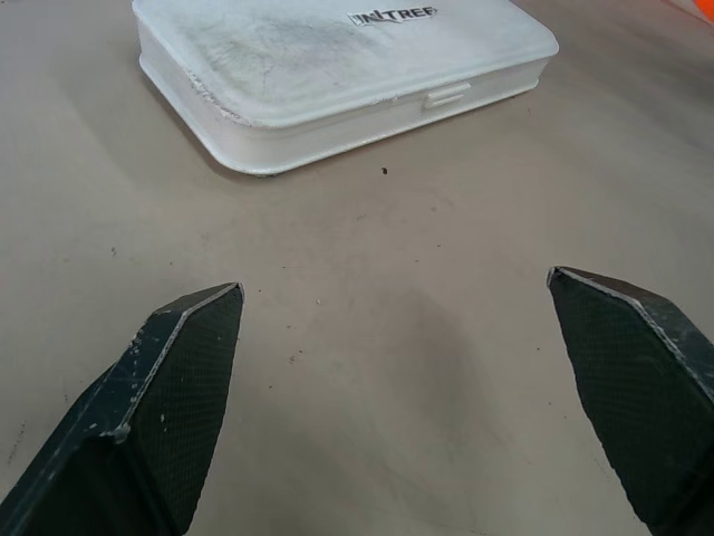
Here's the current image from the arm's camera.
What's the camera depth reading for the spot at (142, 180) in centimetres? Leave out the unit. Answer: 15.3
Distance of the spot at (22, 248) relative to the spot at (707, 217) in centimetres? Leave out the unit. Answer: 28.3
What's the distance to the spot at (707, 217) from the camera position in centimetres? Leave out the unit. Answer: 21.1
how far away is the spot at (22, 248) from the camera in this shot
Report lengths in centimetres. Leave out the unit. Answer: 12.8
